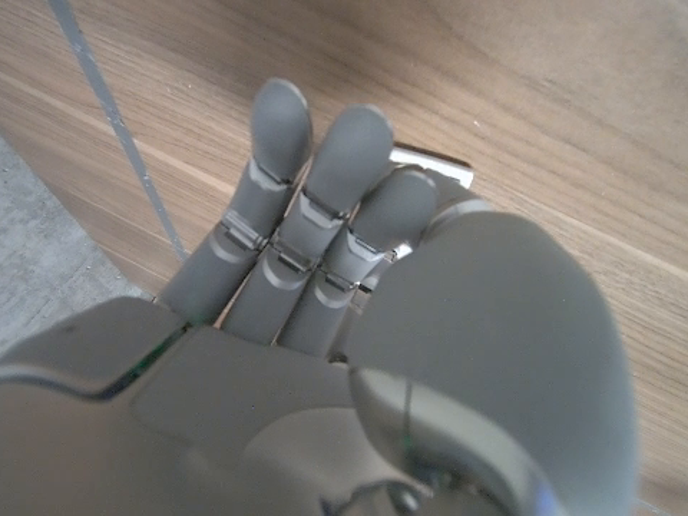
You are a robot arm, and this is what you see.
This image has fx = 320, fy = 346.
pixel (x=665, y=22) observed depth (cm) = 10.5
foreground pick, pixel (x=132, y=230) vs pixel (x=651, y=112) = pixel (x=651, y=112)
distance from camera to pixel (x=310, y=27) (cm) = 14.5
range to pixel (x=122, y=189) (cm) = 34.3
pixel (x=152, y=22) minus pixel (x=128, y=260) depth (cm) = -37.8
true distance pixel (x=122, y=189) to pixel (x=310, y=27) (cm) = 30.5
